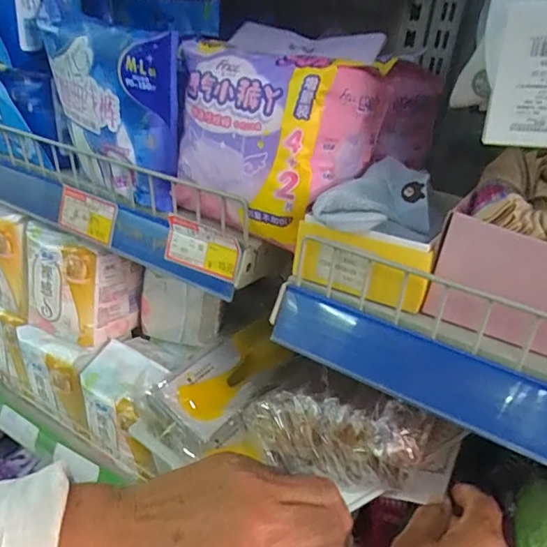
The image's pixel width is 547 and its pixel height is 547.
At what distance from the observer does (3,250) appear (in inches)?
19.92

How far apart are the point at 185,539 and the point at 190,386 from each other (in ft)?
0.686

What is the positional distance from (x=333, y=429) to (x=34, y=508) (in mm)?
226

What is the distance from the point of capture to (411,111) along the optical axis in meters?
0.458

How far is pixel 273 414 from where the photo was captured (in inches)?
16.71

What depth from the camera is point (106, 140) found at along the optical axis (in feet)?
1.324

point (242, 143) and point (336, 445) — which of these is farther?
point (336, 445)

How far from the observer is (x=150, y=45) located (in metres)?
0.345

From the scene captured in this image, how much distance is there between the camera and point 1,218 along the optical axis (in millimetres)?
507

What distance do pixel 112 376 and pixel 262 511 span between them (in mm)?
295

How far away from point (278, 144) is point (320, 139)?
3.1cm

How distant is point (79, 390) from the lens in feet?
1.624

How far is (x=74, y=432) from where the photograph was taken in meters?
0.533

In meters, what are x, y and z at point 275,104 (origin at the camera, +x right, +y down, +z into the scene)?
(0.002, -0.113, 0.318)

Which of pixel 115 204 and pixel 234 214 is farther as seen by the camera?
pixel 115 204

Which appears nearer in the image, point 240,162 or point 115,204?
point 240,162

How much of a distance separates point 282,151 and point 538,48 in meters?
0.160

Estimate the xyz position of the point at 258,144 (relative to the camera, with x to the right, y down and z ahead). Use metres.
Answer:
(-0.010, -0.089, 0.329)

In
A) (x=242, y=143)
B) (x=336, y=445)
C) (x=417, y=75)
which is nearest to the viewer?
(x=242, y=143)

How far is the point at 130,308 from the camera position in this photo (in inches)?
21.03

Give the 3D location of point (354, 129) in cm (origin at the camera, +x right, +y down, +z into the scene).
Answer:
(5.9, -10.5, 35.0)

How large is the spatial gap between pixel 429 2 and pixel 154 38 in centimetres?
30.1

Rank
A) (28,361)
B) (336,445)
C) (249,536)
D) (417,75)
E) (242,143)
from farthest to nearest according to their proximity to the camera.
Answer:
(28,361) > (417,75) > (336,445) > (242,143) > (249,536)
